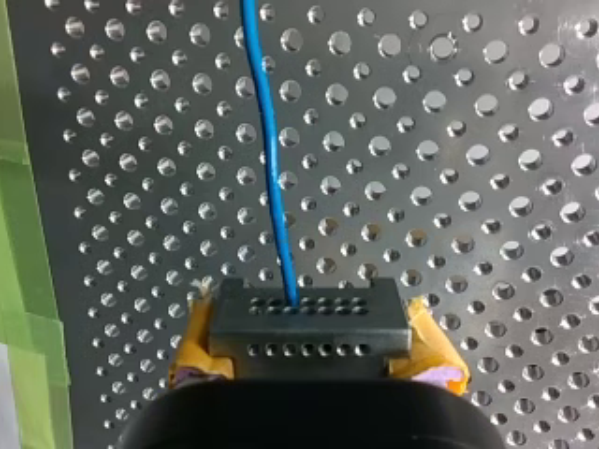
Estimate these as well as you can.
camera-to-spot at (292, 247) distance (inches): 10.6
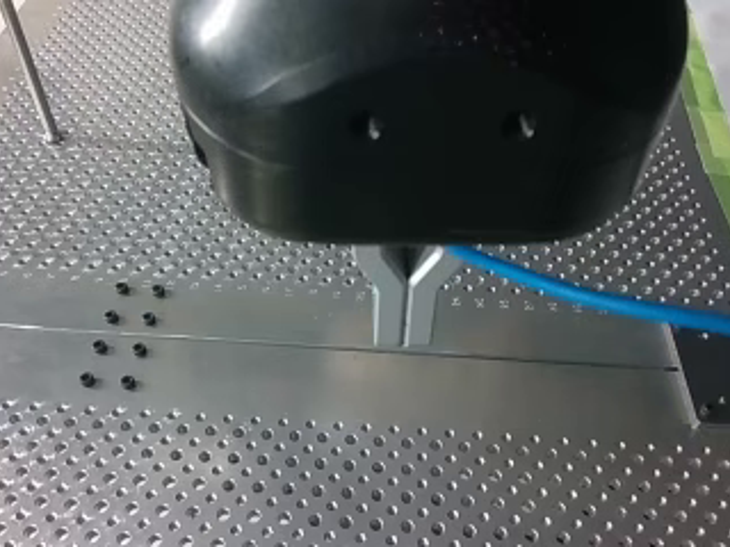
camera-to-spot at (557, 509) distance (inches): 18.1
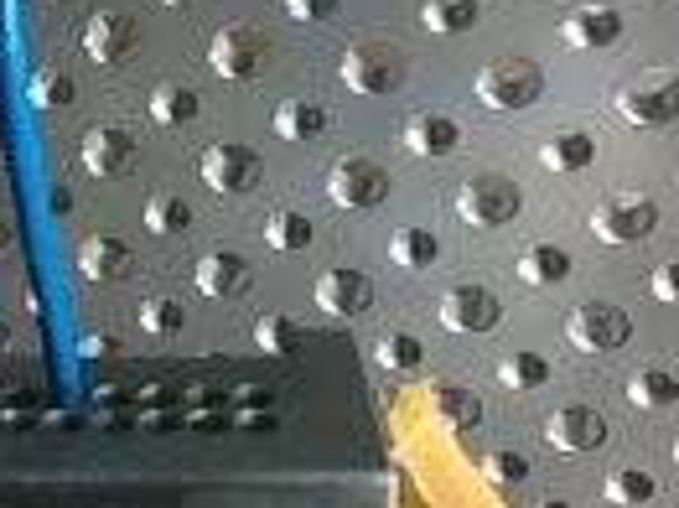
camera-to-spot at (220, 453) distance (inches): 4.6
